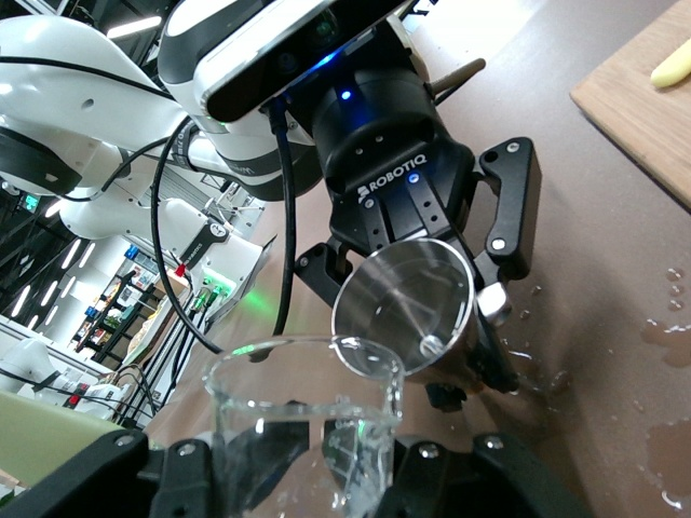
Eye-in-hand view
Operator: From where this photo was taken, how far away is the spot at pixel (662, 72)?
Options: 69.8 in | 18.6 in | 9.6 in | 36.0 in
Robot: 9.6 in
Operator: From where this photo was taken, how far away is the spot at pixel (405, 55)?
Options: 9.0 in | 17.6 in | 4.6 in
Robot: 9.0 in
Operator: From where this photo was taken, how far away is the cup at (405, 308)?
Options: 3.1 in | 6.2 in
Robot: 6.2 in
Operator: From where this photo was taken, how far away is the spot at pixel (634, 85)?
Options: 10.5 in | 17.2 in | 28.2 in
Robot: 10.5 in
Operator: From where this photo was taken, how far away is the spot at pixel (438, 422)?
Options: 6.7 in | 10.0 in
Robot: 10.0 in
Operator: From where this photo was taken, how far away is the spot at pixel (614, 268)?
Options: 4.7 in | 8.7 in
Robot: 8.7 in
